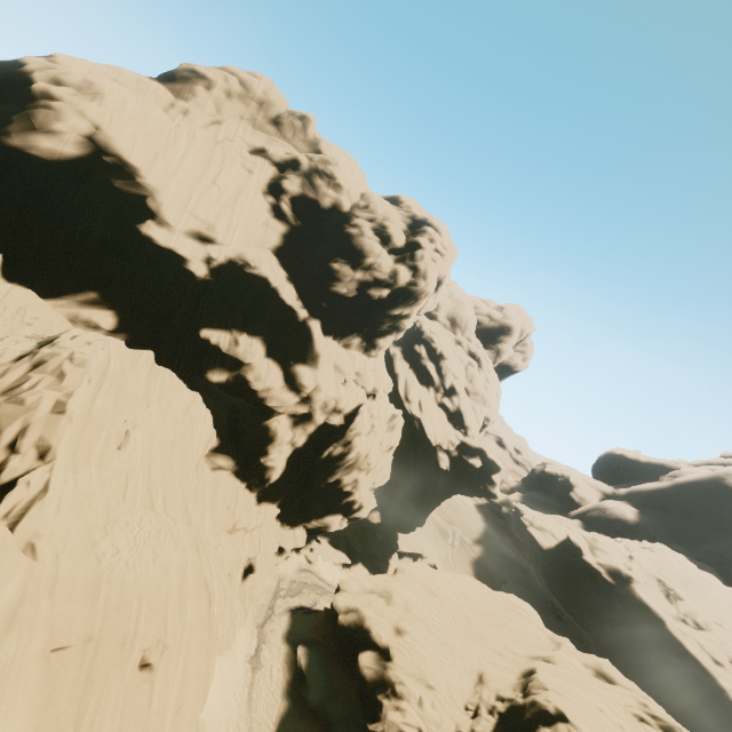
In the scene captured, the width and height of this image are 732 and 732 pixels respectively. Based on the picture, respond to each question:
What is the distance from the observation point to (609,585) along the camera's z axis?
1868 inches

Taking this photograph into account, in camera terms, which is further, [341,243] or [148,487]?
[341,243]

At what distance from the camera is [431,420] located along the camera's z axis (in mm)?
52688

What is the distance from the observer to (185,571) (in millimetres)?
14906

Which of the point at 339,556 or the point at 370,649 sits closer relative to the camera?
the point at 370,649

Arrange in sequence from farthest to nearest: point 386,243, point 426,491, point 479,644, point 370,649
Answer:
point 426,491, point 386,243, point 479,644, point 370,649

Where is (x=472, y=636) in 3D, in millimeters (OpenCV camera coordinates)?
(7793, 19712, 26672)

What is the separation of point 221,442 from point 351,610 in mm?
16108

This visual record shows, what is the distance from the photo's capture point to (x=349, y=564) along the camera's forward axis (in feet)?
146

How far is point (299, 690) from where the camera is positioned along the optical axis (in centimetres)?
2312

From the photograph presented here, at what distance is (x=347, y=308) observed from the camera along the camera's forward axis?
35594mm

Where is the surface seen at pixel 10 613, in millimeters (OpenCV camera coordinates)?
(-8020, 5592, 8266)

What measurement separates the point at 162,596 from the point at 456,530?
73095 millimetres

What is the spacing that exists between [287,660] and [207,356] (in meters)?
22.8

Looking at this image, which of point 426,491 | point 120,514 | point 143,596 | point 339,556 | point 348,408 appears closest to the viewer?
point 143,596

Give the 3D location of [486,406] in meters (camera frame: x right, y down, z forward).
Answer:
(19.65, 6.61, 59.59)

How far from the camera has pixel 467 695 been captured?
21.2 meters

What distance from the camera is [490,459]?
53.1m

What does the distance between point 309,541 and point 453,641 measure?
1945 centimetres

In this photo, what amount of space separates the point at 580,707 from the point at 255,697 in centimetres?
1777

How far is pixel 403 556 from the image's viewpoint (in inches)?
2217

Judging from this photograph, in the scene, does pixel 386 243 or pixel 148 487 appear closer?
pixel 148 487

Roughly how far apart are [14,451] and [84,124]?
71.8 feet
